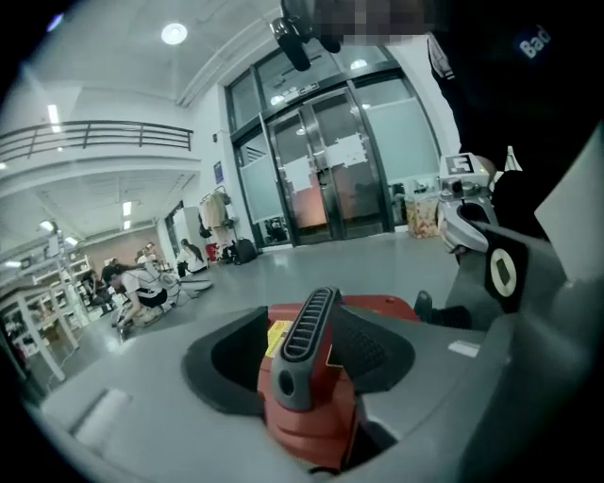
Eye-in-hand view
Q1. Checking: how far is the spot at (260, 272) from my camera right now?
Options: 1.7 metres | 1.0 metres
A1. 1.7 metres

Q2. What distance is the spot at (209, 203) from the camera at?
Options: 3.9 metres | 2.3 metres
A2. 2.3 metres

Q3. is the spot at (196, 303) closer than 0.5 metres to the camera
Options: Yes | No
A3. No

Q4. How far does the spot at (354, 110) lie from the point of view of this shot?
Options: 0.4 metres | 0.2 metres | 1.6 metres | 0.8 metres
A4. 1.6 metres

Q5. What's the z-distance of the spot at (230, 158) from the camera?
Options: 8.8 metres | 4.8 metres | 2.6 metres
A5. 2.6 metres

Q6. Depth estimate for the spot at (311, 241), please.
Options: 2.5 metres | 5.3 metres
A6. 2.5 metres

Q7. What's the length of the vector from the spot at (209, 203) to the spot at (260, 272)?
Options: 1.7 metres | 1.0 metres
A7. 1.7 metres

